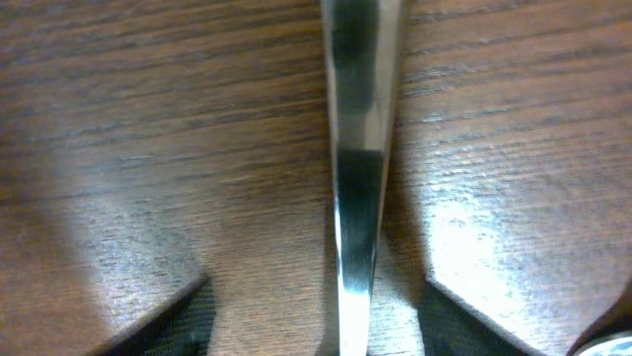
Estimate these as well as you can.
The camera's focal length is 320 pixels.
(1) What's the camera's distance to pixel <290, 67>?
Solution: 70mm
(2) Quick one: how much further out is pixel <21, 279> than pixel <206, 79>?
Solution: 25mm
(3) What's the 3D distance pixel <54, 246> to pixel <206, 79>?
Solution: 68mm
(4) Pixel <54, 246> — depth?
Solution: 91mm
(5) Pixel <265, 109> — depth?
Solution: 74mm
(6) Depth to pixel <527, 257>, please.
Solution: 91mm
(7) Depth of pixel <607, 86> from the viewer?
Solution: 71mm
